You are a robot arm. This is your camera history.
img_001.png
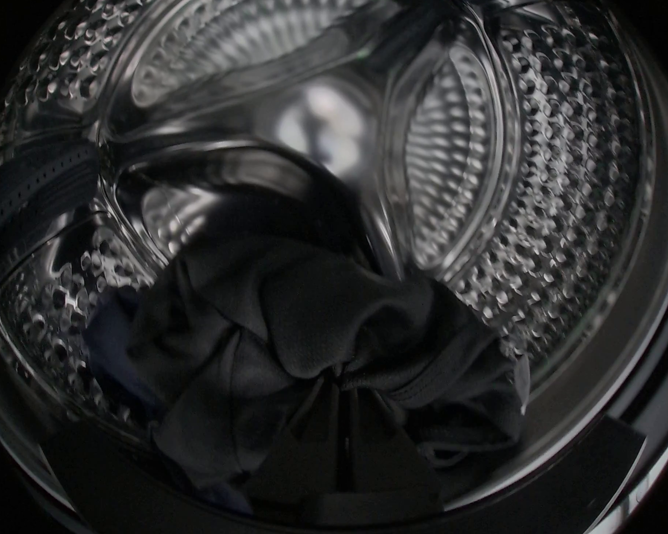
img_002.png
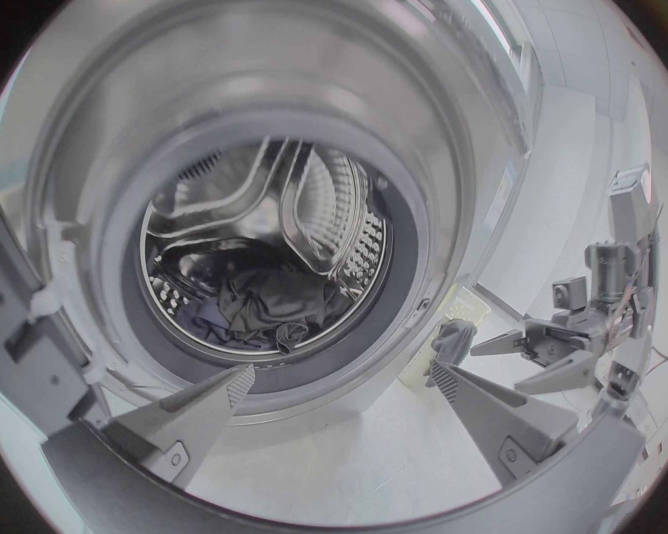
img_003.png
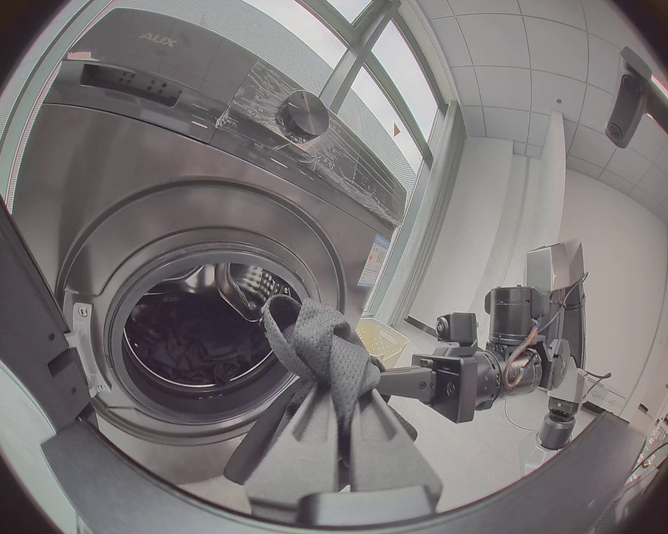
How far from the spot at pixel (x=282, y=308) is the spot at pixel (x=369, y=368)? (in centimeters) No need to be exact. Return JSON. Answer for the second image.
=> {"value_cm": 18}
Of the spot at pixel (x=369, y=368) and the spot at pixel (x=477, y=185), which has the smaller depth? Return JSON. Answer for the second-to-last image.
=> {"value": "spot at pixel (x=477, y=185)"}
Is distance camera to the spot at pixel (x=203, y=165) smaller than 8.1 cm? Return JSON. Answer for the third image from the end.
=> {"value": false}
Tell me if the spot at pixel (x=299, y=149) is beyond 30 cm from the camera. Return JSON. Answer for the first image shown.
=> {"value": false}
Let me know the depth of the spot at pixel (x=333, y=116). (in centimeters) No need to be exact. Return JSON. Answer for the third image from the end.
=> {"value_cm": 13}
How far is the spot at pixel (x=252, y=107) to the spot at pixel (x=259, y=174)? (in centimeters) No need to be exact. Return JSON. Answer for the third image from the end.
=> {"value_cm": 6}
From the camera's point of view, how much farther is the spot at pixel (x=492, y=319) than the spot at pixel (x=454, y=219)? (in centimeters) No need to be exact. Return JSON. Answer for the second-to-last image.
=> {"value_cm": 119}
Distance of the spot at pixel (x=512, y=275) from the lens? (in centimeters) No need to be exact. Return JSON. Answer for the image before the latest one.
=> {"value_cm": 160}
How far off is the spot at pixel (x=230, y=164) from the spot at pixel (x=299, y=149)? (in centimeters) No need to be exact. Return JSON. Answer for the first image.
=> {"value_cm": 6}
